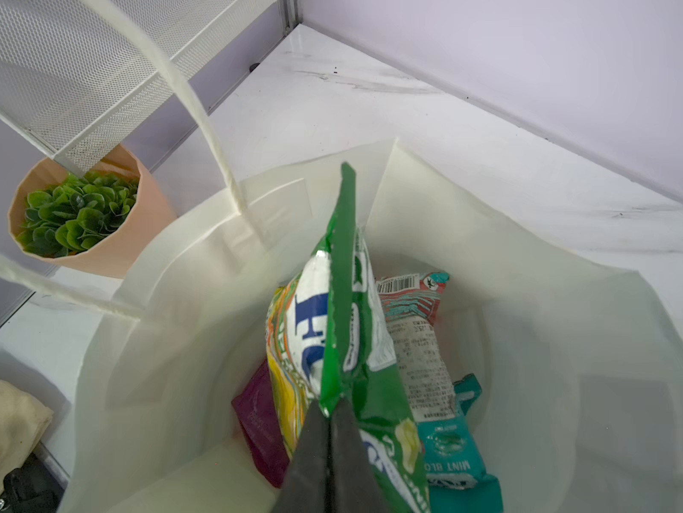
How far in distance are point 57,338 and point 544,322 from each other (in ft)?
1.709

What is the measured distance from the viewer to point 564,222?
423 millimetres

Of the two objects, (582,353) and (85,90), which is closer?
(582,353)

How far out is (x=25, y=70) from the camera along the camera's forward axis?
270 millimetres

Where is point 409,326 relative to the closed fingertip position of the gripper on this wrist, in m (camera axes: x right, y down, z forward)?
(0.050, -0.004, 0.103)

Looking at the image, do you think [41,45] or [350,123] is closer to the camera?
[41,45]

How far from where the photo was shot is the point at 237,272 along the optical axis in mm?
168

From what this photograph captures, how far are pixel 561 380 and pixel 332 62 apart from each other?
54.7 centimetres

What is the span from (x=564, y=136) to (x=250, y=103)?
523mm

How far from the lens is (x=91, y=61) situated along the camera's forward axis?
0.312 m

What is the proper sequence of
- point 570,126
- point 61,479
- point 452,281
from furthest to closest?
point 570,126, point 61,479, point 452,281

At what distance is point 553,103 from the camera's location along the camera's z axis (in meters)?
0.454

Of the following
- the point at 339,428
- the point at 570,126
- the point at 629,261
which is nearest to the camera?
the point at 339,428

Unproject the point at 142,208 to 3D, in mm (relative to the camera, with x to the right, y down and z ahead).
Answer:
(-208, -46, 287)

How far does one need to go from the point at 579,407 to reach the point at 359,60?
1.820ft

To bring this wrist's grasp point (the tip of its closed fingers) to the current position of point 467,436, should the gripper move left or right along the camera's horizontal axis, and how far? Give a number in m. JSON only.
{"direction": "right", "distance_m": 0.078}

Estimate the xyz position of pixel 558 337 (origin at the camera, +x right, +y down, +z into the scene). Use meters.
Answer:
(0.117, 0.041, 0.163)

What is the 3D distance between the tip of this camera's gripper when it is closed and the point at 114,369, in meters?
0.089

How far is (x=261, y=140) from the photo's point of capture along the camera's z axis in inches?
18.07

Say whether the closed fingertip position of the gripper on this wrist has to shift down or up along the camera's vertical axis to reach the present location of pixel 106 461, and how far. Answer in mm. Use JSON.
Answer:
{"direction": "down", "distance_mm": 26}

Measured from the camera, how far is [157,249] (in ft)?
0.389

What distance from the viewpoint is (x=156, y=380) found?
13.9 centimetres

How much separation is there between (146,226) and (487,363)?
35.0 centimetres

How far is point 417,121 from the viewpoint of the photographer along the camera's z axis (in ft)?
1.566

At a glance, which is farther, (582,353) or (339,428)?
(582,353)

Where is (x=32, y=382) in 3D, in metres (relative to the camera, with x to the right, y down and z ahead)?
(-0.382, 0.145, 0.337)

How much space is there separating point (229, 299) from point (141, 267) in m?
0.069
